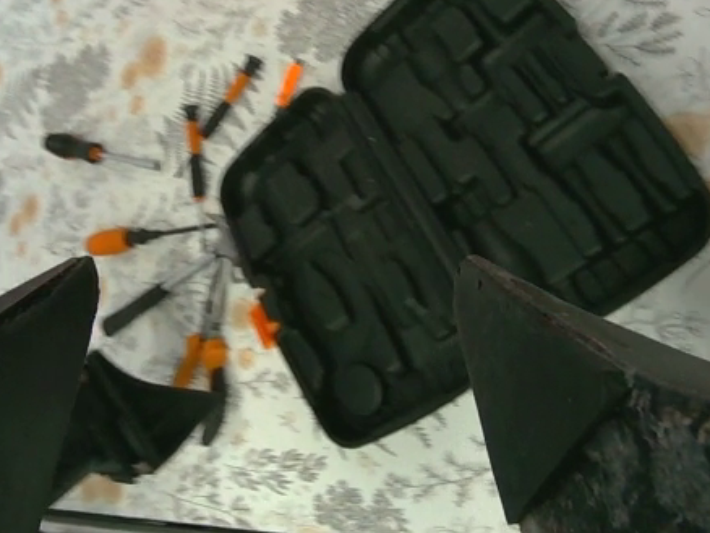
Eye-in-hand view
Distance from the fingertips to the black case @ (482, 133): 30.8 cm.
